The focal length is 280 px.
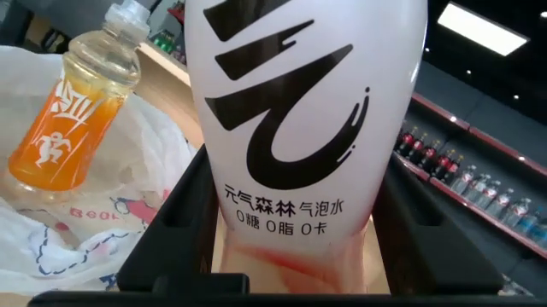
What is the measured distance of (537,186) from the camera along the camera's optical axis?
1599 millimetres

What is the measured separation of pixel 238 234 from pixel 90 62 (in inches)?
10.31

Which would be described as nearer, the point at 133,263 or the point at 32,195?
the point at 133,263

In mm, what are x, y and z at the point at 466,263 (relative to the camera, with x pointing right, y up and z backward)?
(47, -27, -67)

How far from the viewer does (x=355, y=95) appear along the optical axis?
0.066 m

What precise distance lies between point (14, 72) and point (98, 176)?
0.520 feet

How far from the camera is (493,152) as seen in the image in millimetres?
1653

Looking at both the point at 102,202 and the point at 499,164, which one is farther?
the point at 499,164

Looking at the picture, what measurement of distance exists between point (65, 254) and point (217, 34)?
0.247m

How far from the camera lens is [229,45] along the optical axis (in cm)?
6.4

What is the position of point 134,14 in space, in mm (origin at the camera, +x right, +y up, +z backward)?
(-137, 141, -275)

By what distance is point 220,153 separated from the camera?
0.081 metres

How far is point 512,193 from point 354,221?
206.4cm

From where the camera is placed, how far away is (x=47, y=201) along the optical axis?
0.998ft

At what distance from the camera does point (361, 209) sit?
0.294ft

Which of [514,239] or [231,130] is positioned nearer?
[231,130]

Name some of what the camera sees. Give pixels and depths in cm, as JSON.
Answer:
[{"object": "white bottle", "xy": [304, 128], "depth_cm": 6.9}, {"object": "orange bottle", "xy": [77, 119], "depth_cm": 28.2}]

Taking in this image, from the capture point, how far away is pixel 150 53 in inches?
23.05
